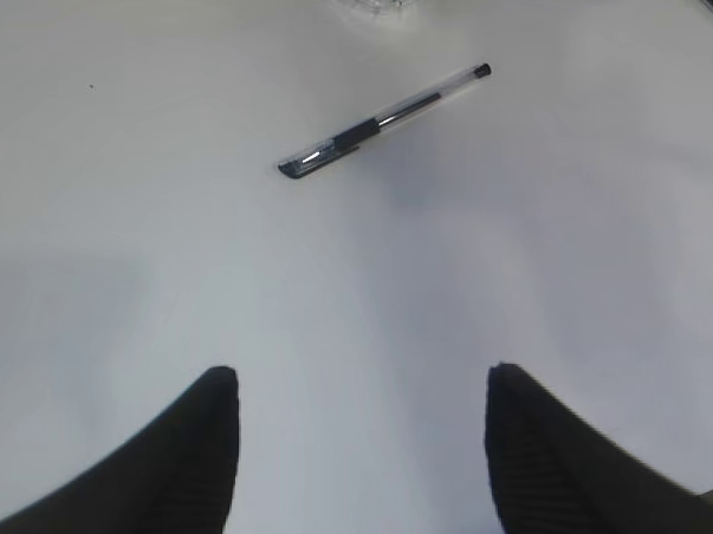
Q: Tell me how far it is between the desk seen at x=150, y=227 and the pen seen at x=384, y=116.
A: Approx. 16.2 cm.
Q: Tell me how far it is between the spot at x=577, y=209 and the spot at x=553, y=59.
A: Approx. 10.2 cm.
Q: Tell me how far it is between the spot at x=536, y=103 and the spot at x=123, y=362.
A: Approx. 30.4 cm.
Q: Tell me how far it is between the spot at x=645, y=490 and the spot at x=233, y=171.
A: Approx. 32.0 cm.
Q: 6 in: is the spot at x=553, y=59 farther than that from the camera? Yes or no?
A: Yes.
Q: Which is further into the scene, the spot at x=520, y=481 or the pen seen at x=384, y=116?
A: The pen seen at x=384, y=116.
